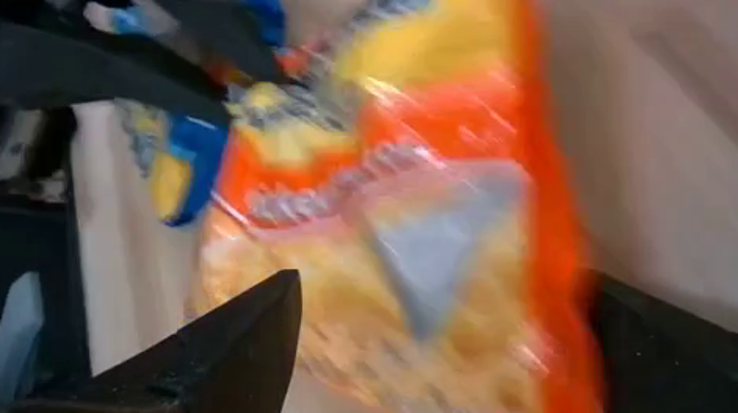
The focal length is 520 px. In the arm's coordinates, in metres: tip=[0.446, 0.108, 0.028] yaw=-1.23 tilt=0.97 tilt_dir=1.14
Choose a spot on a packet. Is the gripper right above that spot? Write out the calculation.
Packet: at (390, 186)
Where the gripper would land: (452, 300)
Error right in the image ≈ -0.005 m
Error up in the image ≈ 0.023 m
Image right, in the arm's axes = (cos(yaw), sin(yaw)) = (cos(-1.23), sin(-1.23)) = (0.334, -0.942)
Image up, in the arm's axes = (-sin(yaw), cos(yaw)) = (0.942, 0.334)
Move = error right * image right + error up * image up = -0.005 * (0.334, -0.942) + 0.023 * (0.942, 0.334) = (0.020, 0.012) m
Target = tip + move = (0.446, 0.108) + (0.020, 0.012) = (0.466, 0.120) m
Length of the move = sqrt(0.020^2 + 0.012^2) = 0.023 m
Lined up (within 0.02 m)? 0.023 >= 0.02, so no
